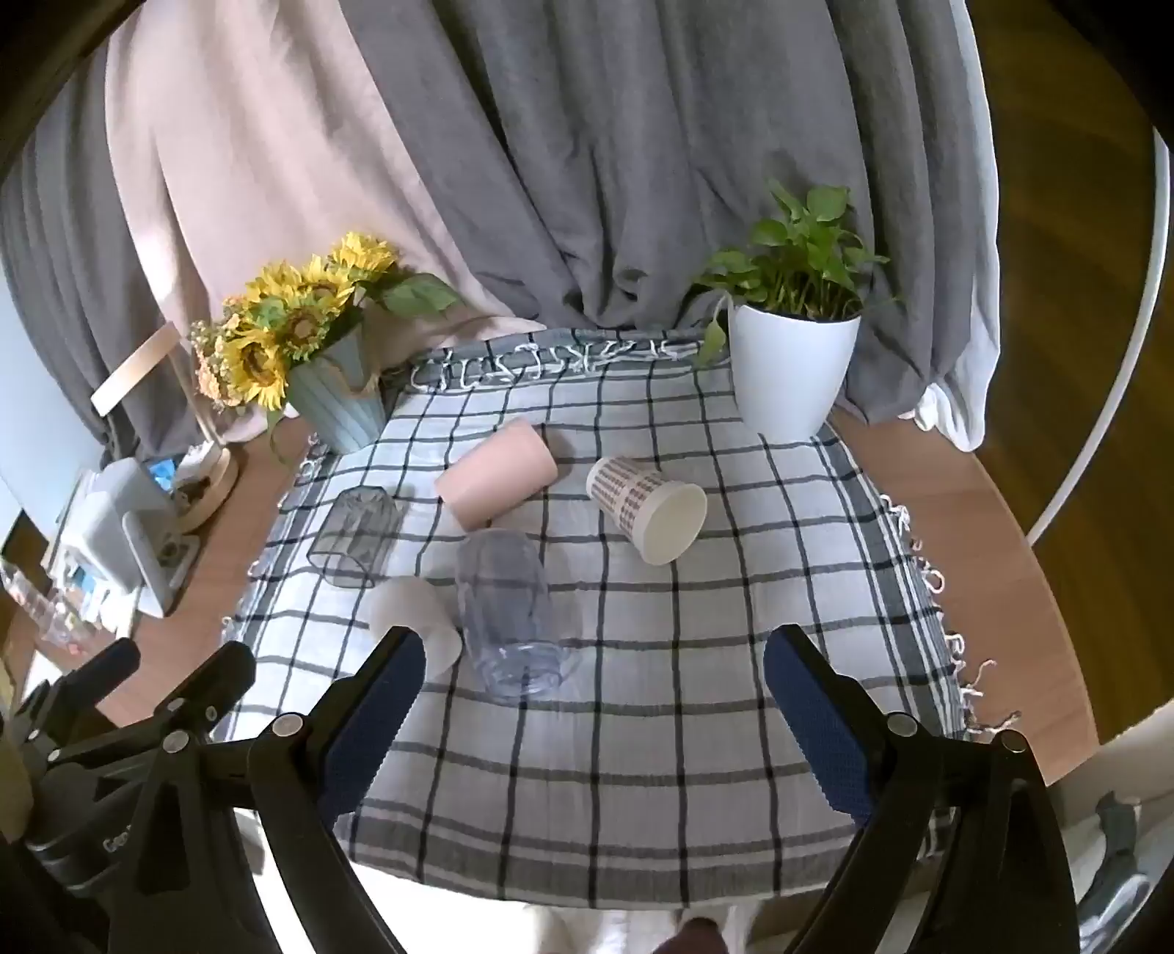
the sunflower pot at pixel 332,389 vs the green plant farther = sunflower pot
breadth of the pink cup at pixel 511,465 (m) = 0.07
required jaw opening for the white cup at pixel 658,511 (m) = 0.06
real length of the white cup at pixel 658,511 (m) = 0.10
